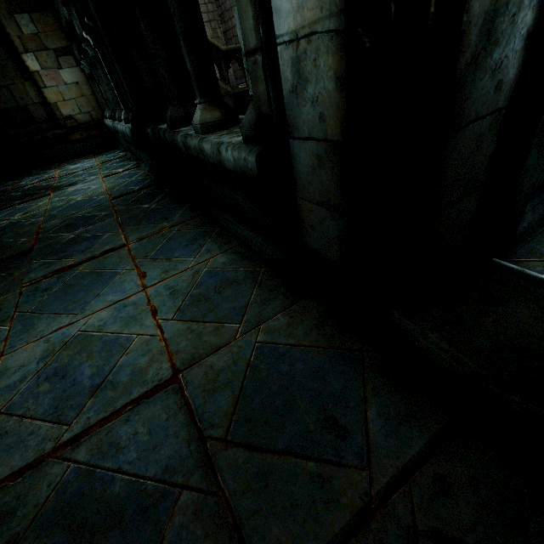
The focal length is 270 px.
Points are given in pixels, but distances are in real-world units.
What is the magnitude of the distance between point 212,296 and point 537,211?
2.49 meters

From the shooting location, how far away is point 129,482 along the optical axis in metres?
1.12

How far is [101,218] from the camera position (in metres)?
3.72

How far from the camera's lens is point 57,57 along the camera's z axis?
7.54 m

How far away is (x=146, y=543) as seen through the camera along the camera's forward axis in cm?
96

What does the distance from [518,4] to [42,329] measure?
9.85 feet

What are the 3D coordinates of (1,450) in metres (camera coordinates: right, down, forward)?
(-1.30, 0.86, 1.30)

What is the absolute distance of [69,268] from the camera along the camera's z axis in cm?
268

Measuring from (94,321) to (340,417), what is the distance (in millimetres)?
1782

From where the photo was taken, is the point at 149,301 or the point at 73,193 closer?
the point at 149,301

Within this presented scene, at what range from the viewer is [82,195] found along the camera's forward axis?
4.86 metres

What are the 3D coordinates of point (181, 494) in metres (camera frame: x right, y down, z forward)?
(-0.35, 0.86, 1.05)

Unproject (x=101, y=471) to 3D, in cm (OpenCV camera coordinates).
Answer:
(-73, 86, 117)

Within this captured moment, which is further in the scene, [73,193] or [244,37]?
[73,193]

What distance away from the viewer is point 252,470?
1028 millimetres

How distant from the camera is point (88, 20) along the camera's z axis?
3.40 metres

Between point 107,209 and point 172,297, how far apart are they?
2790 mm

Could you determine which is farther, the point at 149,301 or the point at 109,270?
the point at 109,270

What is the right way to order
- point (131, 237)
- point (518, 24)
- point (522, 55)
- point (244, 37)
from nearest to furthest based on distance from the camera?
1. point (518, 24)
2. point (522, 55)
3. point (244, 37)
4. point (131, 237)

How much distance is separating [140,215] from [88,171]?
15.6 feet

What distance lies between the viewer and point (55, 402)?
1.47 metres

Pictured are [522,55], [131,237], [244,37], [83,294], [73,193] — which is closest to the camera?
[522,55]

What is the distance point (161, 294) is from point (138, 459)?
44.3 inches
